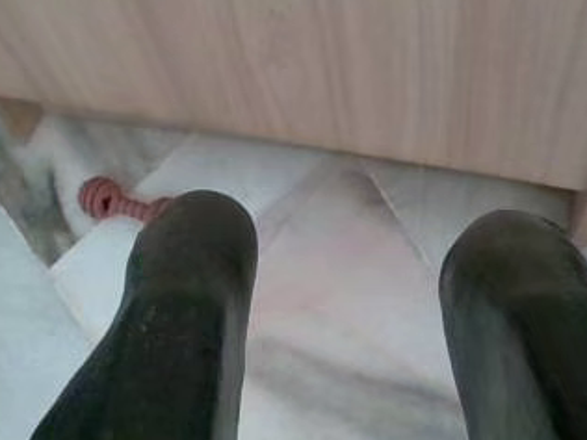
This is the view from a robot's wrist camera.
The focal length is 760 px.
### what depth is the surface at x=301, y=39 at
(in centimetres) Roughly is fine. Answer in a sentence.
The distance between the lens and the surface at x=301, y=39 is 51 centimetres.

### Distance of the surface at x=498, y=142 from the lens in centimetres? Roughly is fine. Answer in a sentence.
The distance between the lens and the surface at x=498, y=142 is 55 centimetres.

### Which sits further from the lens, the surface at x=95, y=258 or the surface at x=565, y=353? Answer in a sentence.
Between the surface at x=95, y=258 and the surface at x=565, y=353, the one that lies farther from the camera is the surface at x=95, y=258.

### How far is the surface at x=366, y=88 from me, looking through this camera in centimetres? Roughly is fine. Tell me briefly.
The depth at the surface at x=366, y=88 is 54 centimetres.

### How far off is the surface at x=58, y=323 from whoever took this picture in centimetres? Roughly is fine. Answer in a sentence.
The estimated depth of the surface at x=58, y=323 from the camera is 69 centimetres.

